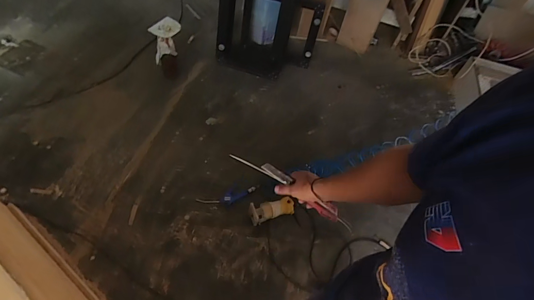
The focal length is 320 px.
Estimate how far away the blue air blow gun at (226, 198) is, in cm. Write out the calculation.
Edge pixels: (196, 201), (258, 186)
Real size ≈ 29.6 cm
Size in the image = √((258 - 196)² + (201 - 186)²) = 64 px
Depth = focal length · real size / size in the image = 320 · 29.6 / 64 = 148.0 cm
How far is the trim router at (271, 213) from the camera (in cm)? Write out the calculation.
Edge pixels: (249, 215), (294, 201)
Real size ≈ 20.8 cm
Size in the image = √((294 - 249)² + (215 - 201)²) = 47 px
Depth = focal length · real size / size in the image = 320 · 20.8 / 47 = 141.6 cm
